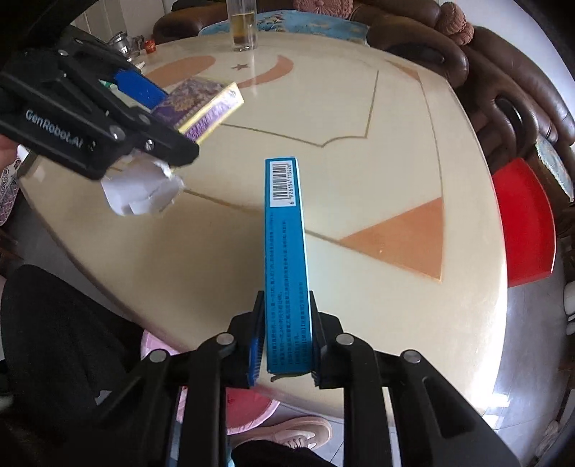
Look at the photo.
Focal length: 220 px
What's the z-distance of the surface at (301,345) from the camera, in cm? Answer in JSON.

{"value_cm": 8.0}

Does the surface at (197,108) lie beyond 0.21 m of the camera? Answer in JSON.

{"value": false}

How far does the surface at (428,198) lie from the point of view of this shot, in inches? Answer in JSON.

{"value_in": 7.4}

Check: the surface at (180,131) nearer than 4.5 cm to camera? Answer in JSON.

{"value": false}

